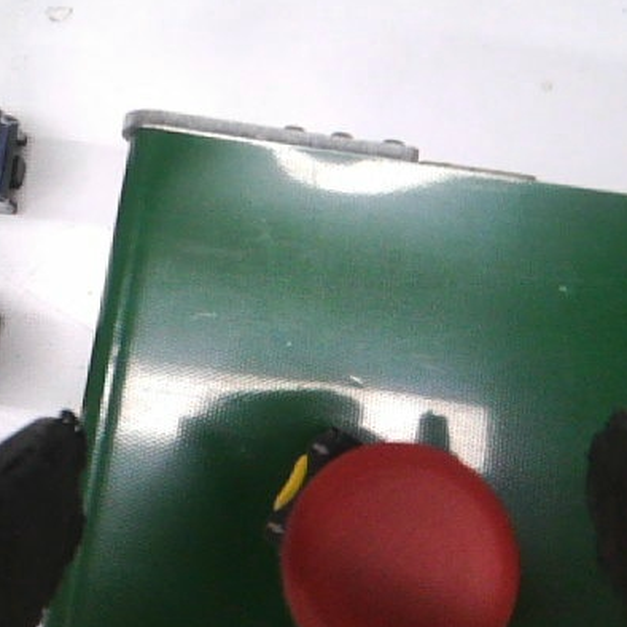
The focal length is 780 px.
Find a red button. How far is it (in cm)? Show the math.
Pixel: (398, 565)
Edge pixels: (277, 551), (519, 577)
Apparent size = sqrt((519 - 277)**2 + (577 - 551)**2) = 243 px
Real size ~ 4.1 cm
Distance = focal length * real size / apparent size = 780 * 4.1 / 243 = 13.2 cm
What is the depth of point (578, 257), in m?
0.208
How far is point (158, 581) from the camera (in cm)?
19.1
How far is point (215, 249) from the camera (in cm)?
20.4
